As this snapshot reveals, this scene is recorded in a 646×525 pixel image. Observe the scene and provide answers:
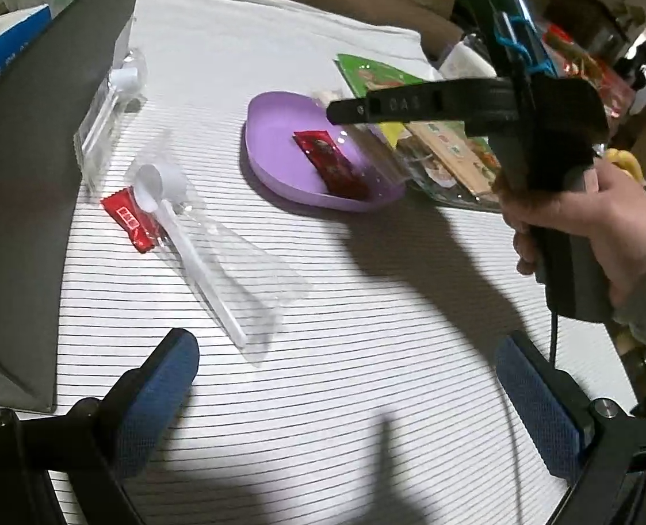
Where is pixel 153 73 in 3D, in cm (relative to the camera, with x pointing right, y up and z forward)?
(-16.2, 17.1, 27.1)

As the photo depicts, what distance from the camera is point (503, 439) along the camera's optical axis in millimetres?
192

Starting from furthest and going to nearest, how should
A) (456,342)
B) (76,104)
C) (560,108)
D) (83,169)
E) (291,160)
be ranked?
1. (291,160)
2. (456,342)
3. (83,169)
4. (76,104)
5. (560,108)

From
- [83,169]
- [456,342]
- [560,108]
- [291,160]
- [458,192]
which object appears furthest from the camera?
[458,192]

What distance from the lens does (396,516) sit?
5.68 inches

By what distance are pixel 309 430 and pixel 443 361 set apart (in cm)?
10.1

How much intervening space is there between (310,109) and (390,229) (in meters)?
0.133

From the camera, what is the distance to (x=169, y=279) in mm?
176

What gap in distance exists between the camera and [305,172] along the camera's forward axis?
0.864 feet

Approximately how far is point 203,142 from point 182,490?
8.89 inches

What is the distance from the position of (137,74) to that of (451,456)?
334 mm

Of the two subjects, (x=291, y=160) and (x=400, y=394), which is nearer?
(x=400, y=394)

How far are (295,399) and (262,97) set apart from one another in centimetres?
23.0

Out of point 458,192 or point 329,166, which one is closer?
point 329,166

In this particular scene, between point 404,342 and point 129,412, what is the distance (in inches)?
6.77

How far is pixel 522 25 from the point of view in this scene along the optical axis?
117 mm

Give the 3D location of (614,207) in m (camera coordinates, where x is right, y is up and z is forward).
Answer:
(0.134, 0.022, 0.122)

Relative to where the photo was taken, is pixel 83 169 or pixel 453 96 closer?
pixel 453 96

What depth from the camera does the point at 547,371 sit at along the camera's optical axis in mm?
80

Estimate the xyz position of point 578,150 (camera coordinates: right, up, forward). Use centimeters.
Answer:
(11.8, 4.9, 12.7)

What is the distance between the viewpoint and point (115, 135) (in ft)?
0.702

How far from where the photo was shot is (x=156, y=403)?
0.271 feet

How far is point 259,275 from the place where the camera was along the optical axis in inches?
7.90
